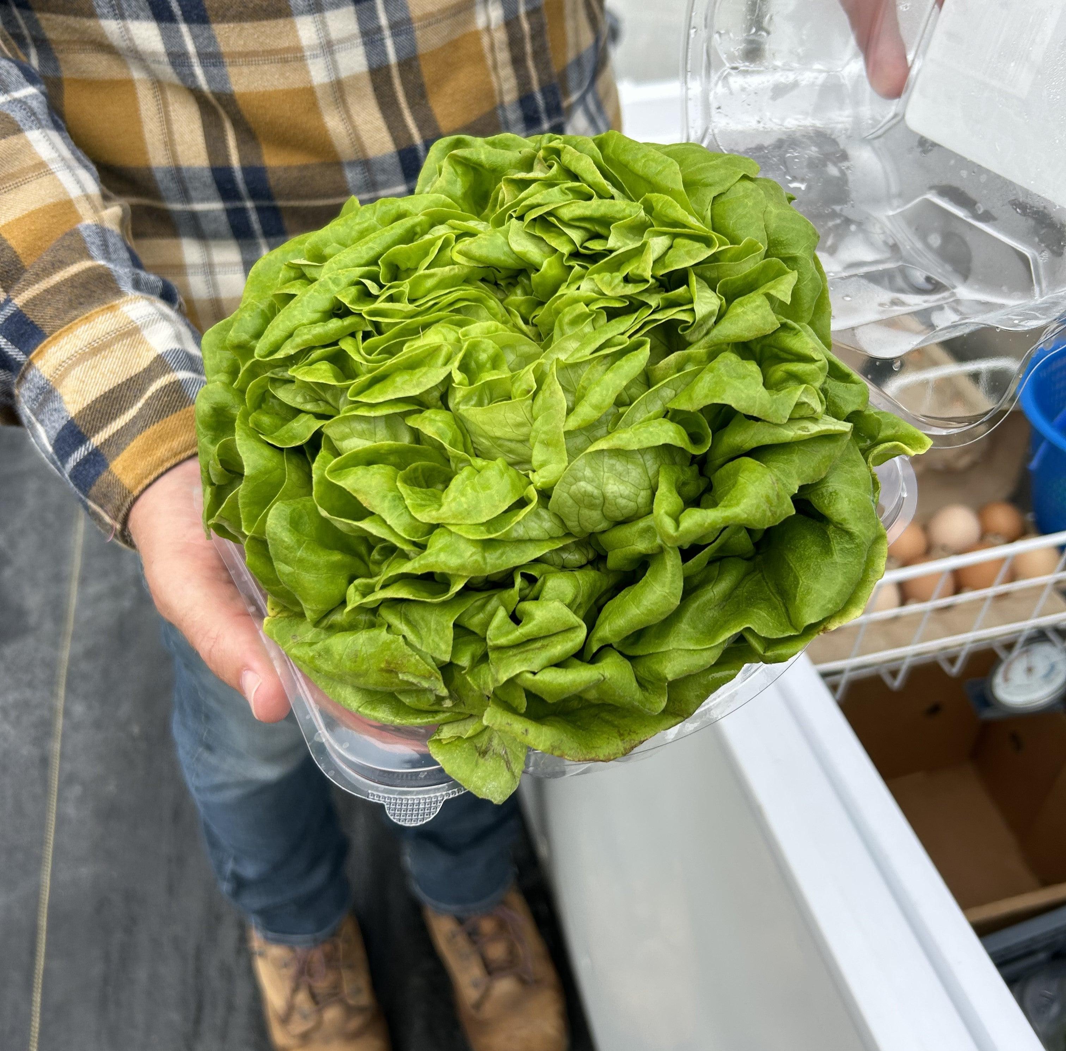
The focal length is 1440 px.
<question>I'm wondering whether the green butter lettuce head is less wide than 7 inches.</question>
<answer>nope</answer>
